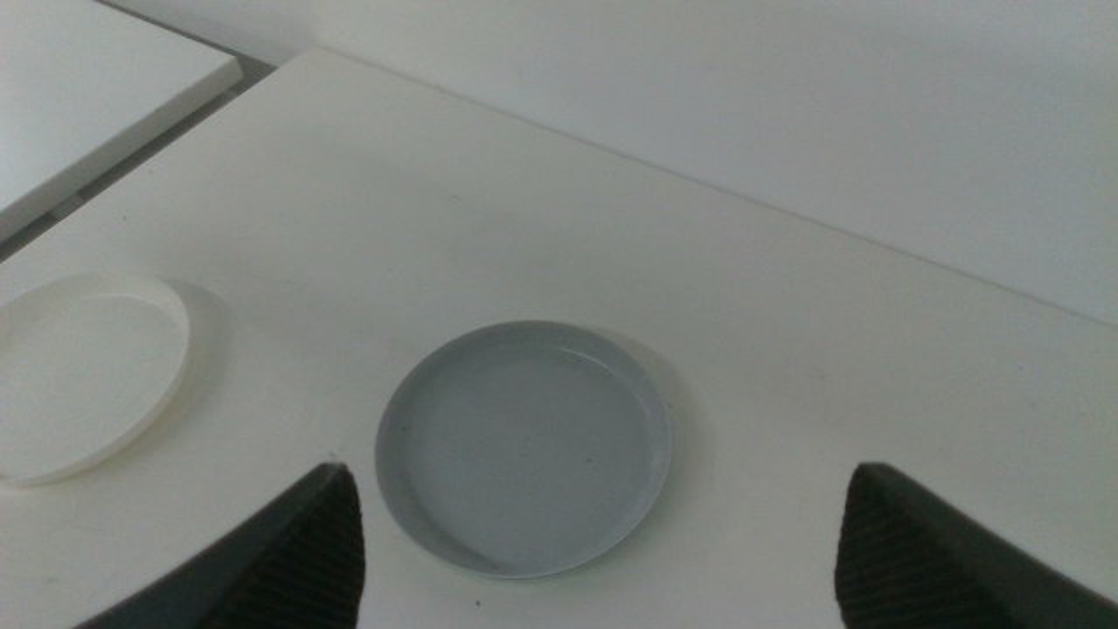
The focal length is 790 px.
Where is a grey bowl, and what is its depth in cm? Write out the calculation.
Pixel: (523, 444)
Edge pixels: (376, 449), (671, 449)
Span in the image = 671 - 376 = 295 px
Actual span: about 18.9 cm
Depth = focal length * actual span / span in the image = 790 * 18.9 / 295 = 50.6 cm
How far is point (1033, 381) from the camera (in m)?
0.54
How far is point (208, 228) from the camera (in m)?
0.67
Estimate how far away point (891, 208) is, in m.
0.59
